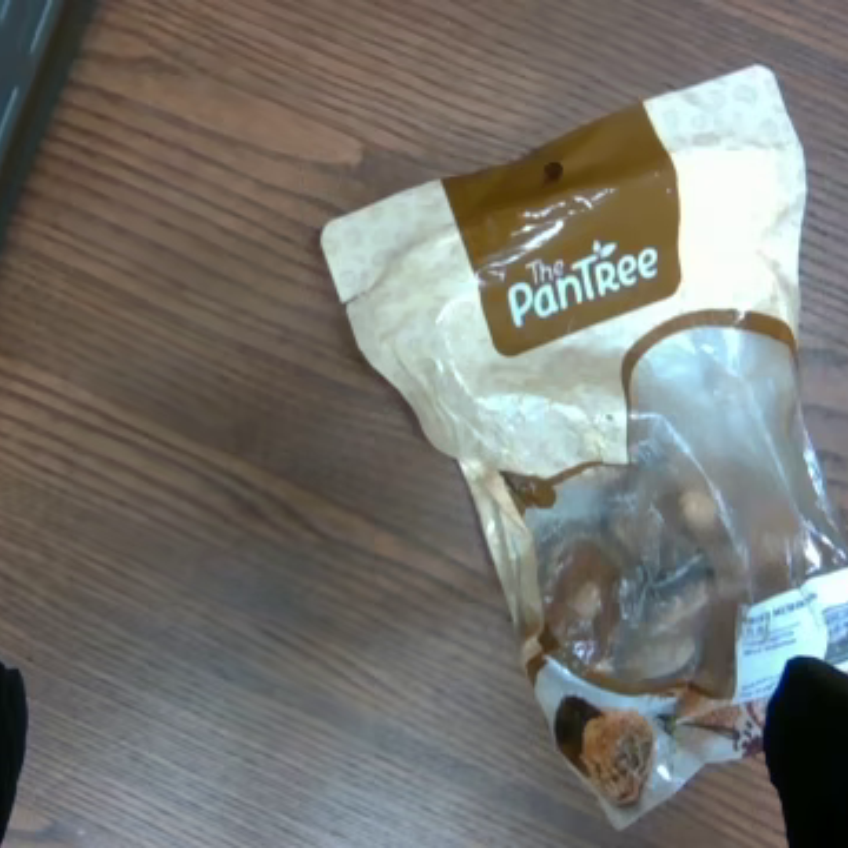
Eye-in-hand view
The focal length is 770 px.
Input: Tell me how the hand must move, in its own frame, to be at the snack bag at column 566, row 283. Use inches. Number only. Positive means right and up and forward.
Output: 2, 0, 7
